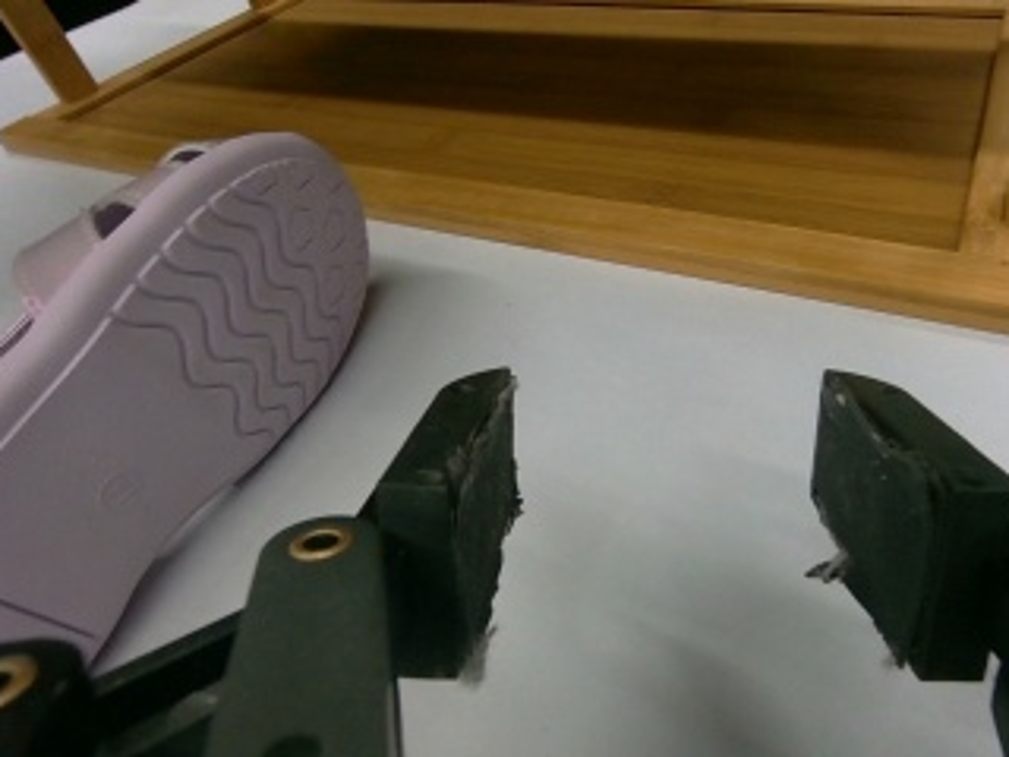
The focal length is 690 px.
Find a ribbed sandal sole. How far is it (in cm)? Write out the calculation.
Pixel: (165, 370)
Edges: (38, 321), (226, 485)
Apparent size = √((226 − 38)² + (485 − 321)²) = 249 px
Actual size ≈ 5.4 cm
Depth = focal length × actual size / apparent size = 690 × 5.4 / 249 = 15.0 cm
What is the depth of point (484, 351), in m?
0.198
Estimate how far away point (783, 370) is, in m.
0.180
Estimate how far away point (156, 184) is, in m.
0.140
